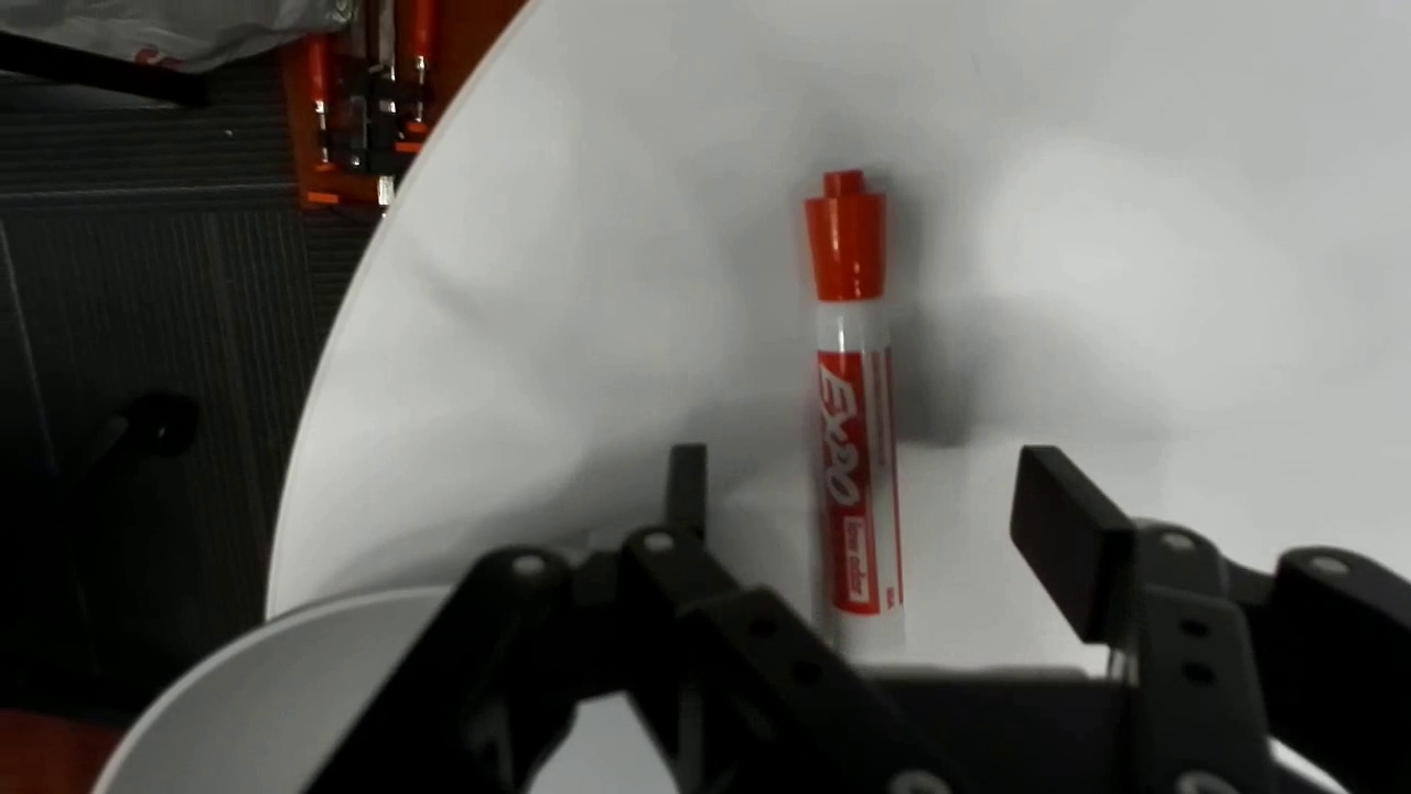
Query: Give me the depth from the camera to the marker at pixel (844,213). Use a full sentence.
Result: From where the picture was taken, the marker at pixel (844,213) is about 0.18 metres away.
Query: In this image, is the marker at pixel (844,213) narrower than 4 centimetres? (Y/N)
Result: Y
